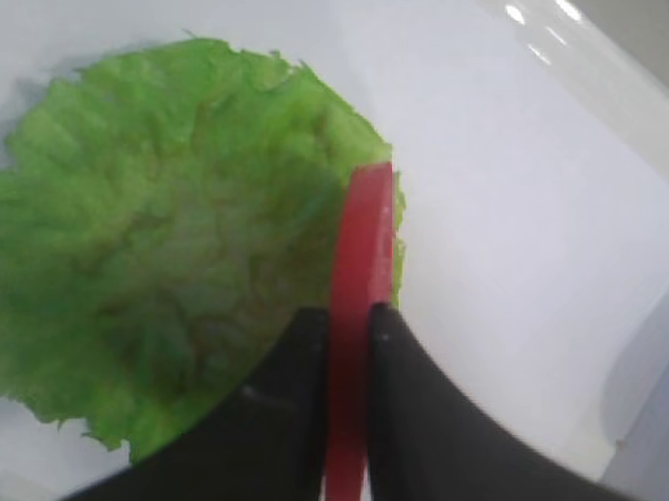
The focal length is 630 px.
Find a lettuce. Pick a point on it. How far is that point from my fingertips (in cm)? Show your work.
Where the fingertips would meet: at (348, 357), depth ≈ 12.2 cm
Lettuce: at (155, 228), depth ≈ 17.0 cm
Forward = object depth − fingertip depth = 17.0 − 12.2 = 4.8 cm
Right of the fingertips ≈ -5.2 cm
Down from the fingertips ≈ -2.5 cm
Straight-line distance = √(forward² + right² + down²) = √(4.8² + (-5.2)² + (-2.5)²) = 7.5 cm
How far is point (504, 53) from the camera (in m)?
0.214
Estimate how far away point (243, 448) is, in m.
0.070
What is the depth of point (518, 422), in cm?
23.6
